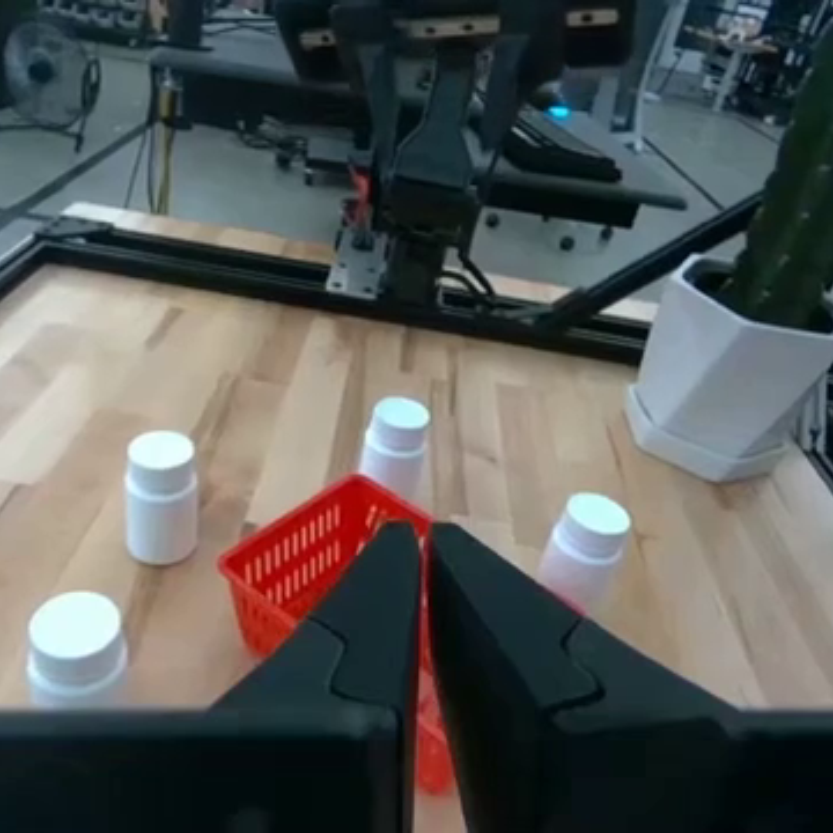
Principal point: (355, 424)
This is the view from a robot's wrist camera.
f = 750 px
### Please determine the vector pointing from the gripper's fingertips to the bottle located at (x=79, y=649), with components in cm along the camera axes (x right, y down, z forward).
-11.9, 7.0, 18.5

